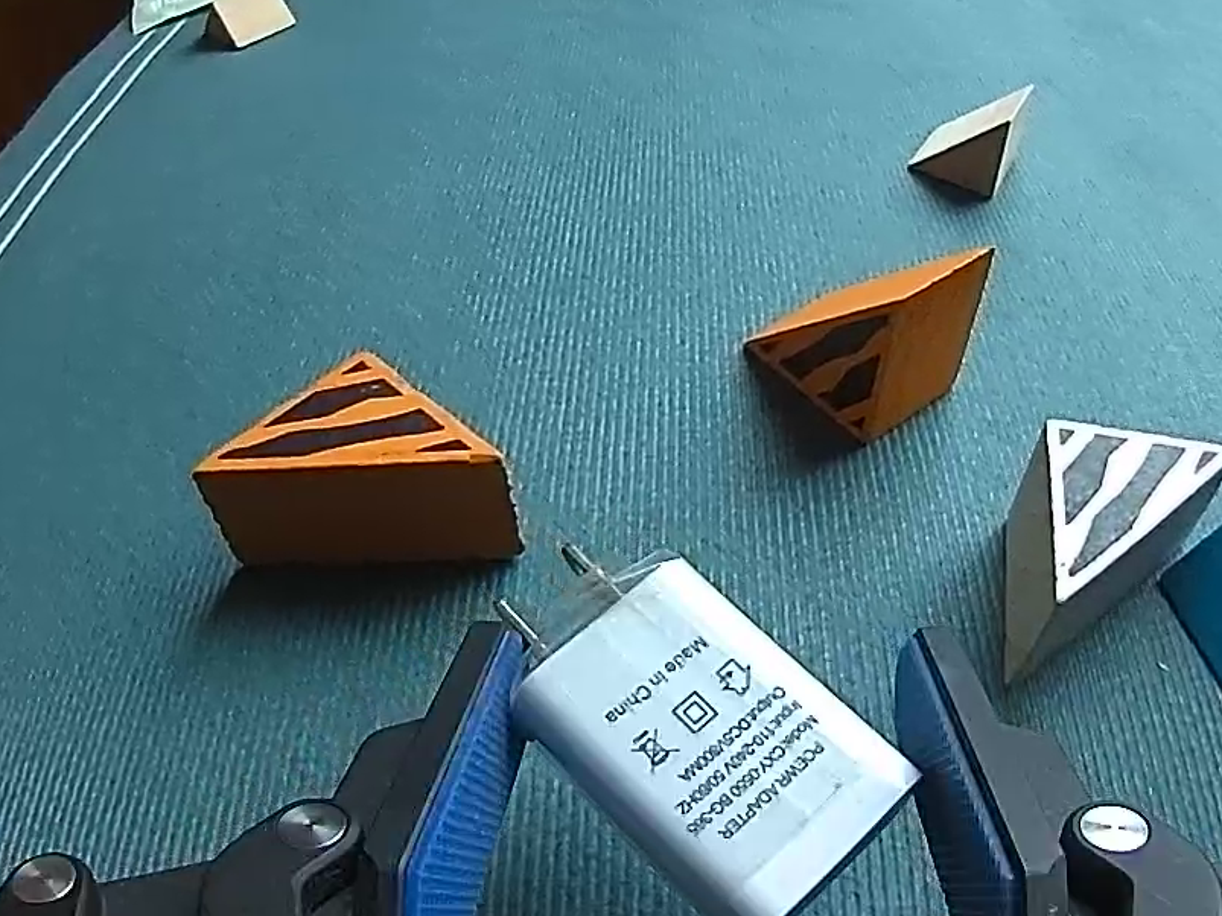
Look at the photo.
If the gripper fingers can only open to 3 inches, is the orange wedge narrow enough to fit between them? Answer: Yes.
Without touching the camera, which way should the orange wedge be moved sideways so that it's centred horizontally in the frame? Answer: right
